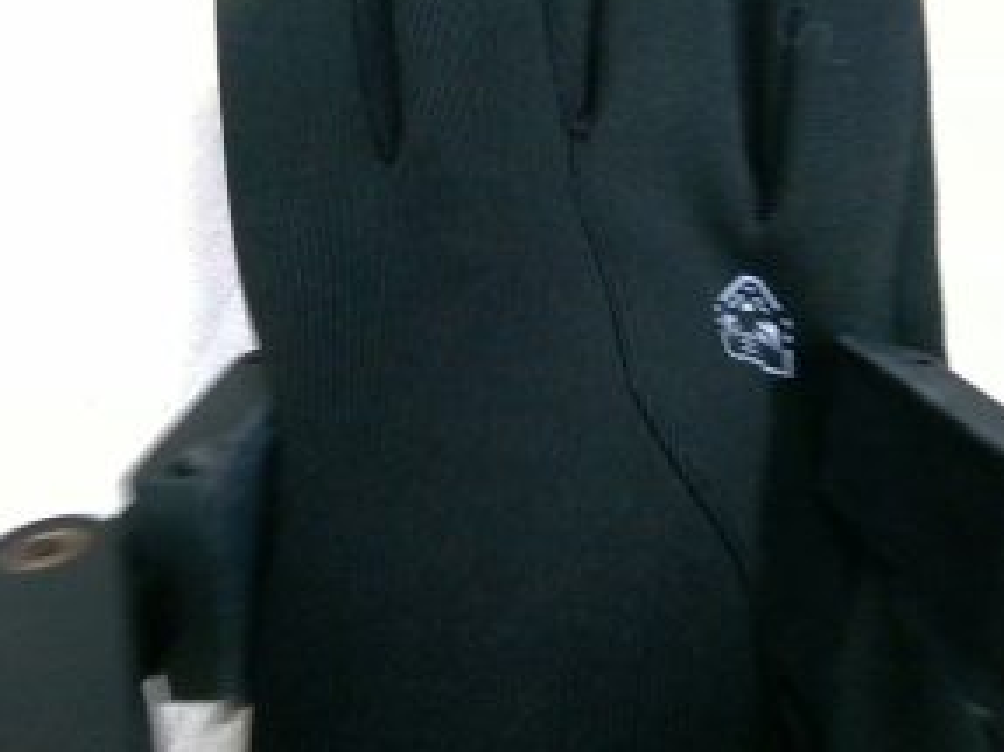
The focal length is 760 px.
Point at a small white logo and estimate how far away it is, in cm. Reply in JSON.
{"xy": [757, 327], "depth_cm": 9.6}
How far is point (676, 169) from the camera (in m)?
0.096
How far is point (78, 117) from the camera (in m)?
0.121
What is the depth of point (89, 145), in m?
0.120
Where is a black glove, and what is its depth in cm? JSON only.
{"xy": [557, 271], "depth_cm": 9.2}
